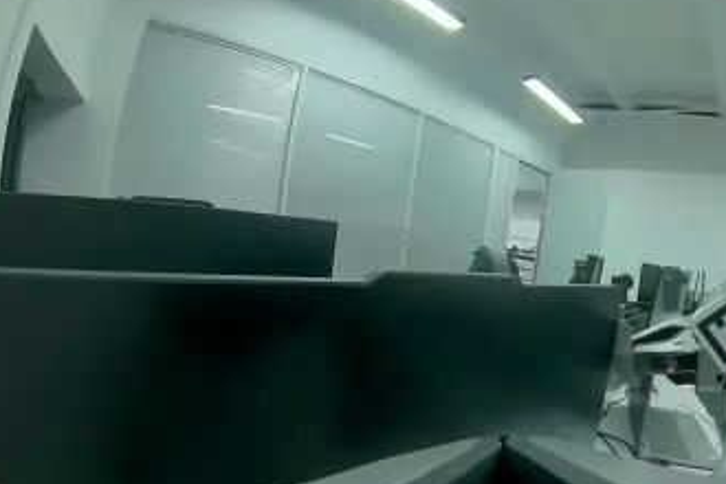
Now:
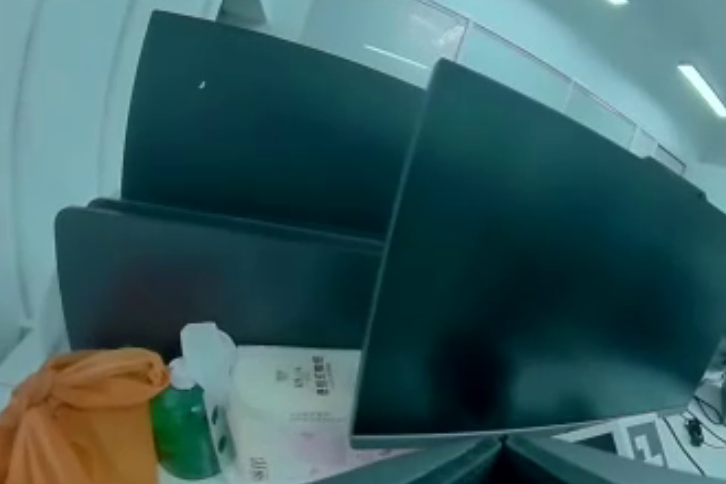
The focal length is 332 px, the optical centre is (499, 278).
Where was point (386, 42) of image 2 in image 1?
[223, 100]
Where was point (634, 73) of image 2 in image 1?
[483, 95]
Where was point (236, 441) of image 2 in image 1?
out of view
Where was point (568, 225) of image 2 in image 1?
[261, 439]
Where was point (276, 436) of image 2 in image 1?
out of view
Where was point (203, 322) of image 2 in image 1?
out of view
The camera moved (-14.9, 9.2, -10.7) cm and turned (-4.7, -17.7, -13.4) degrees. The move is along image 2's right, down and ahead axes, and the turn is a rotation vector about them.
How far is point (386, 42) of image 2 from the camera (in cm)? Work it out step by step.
In image 1: (223, 100)
Lens distortion: too large to triangulate
Depth by eye ≈ 215.6 cm
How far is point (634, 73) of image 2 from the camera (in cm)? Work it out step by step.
In image 1: (483, 95)
Lens distortion: too large to triangulate
Depth by eye ≈ 341.8 cm
